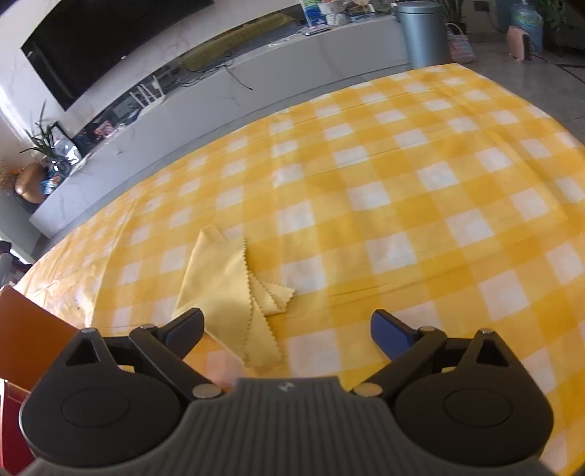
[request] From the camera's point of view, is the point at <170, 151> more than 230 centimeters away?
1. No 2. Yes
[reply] 1
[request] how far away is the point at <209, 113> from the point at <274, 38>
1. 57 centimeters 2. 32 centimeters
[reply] 1
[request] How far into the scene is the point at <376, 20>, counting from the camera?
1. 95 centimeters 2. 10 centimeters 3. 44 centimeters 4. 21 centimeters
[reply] 1
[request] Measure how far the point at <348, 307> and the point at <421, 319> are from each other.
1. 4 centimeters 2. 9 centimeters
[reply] 1
